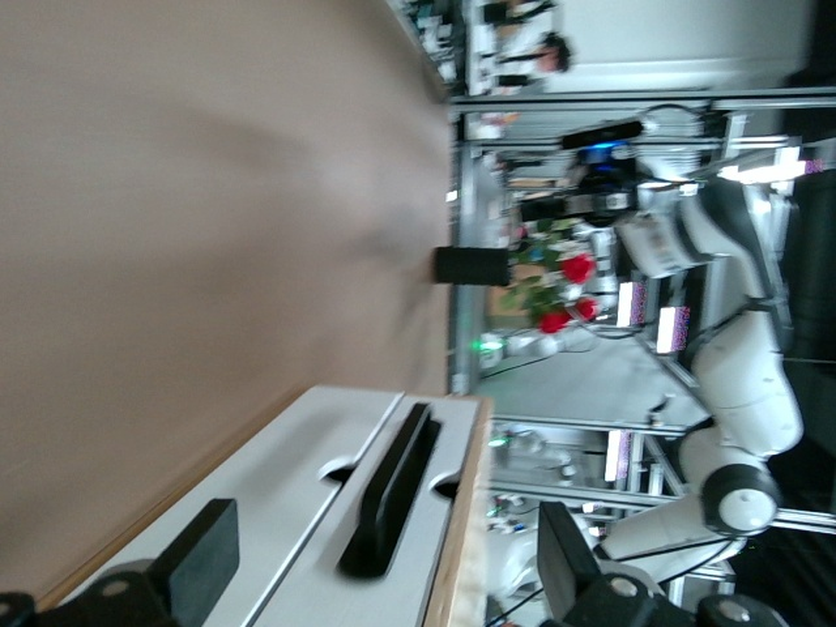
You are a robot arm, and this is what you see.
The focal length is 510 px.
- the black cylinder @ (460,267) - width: 0.09 m
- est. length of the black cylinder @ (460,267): 0.18 m
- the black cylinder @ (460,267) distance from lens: 1.24 m
